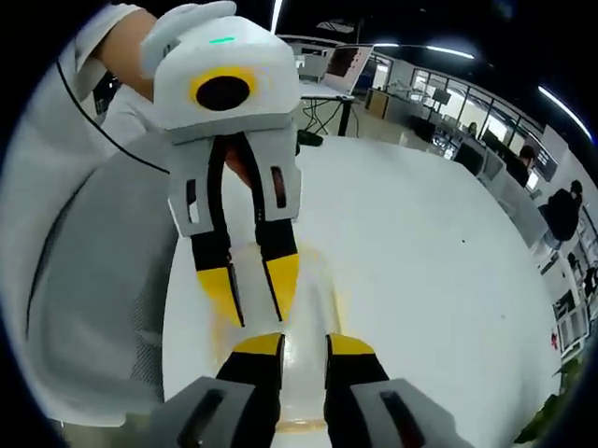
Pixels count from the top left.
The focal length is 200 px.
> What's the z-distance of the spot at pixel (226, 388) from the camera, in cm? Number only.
4.9
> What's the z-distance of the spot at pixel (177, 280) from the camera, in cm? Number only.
23.9
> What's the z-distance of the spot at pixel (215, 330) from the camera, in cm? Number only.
20.6
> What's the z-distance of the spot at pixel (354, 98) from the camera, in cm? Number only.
55.0
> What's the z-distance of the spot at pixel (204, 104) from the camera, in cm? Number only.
6.3
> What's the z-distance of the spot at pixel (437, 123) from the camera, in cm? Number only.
338.2
